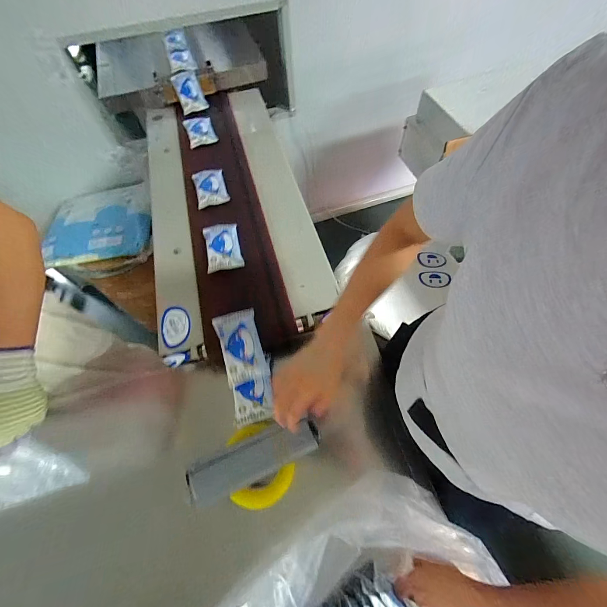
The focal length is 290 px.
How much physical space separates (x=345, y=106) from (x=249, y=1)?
58.9cm

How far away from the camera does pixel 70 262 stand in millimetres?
1055

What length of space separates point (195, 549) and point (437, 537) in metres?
0.69

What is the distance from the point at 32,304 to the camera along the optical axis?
425 millimetres

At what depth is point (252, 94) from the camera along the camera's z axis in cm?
114.4

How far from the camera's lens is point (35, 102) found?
3.493 feet

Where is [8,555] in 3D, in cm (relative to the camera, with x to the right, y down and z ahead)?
(-65.0, 55.5, 64.8)

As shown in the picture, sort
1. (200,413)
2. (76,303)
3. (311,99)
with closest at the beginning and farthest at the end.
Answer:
1. (200,413)
2. (311,99)
3. (76,303)

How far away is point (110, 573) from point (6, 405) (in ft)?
2.01

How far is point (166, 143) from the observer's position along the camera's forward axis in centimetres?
96.1

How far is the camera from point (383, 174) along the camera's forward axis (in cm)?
180.3

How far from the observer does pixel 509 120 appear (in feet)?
0.64

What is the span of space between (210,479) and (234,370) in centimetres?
19.2

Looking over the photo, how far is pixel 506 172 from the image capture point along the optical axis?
19.8 cm

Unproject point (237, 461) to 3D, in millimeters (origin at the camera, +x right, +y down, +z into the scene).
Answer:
(-119, 284, 530)

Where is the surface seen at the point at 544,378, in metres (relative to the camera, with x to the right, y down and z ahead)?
(0.157, 0.049, 0.192)

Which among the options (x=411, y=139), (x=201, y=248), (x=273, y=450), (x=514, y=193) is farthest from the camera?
(x=411, y=139)

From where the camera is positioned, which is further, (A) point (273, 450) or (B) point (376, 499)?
(A) point (273, 450)

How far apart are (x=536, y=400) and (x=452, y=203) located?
16.8 cm

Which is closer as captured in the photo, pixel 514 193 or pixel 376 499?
pixel 514 193

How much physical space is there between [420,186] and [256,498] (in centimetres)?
55.6

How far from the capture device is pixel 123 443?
821 millimetres

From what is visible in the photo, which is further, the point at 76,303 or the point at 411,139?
the point at 76,303
